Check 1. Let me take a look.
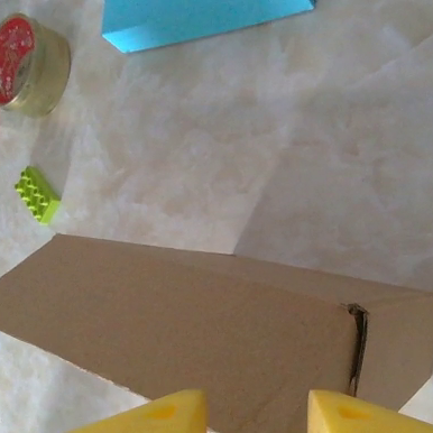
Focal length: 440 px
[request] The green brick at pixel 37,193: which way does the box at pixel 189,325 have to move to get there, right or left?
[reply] left
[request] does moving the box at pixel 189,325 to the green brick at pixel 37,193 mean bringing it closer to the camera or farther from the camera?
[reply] farther
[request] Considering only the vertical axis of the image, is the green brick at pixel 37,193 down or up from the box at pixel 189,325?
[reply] up
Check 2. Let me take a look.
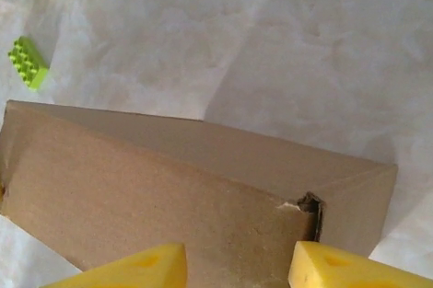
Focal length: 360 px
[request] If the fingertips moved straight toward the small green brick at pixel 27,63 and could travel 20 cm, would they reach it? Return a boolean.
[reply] false
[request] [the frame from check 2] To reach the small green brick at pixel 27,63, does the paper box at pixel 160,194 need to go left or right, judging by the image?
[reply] left
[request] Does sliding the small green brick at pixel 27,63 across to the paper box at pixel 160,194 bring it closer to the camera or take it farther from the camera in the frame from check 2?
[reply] closer
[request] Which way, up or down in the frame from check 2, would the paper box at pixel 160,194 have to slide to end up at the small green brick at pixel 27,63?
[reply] up
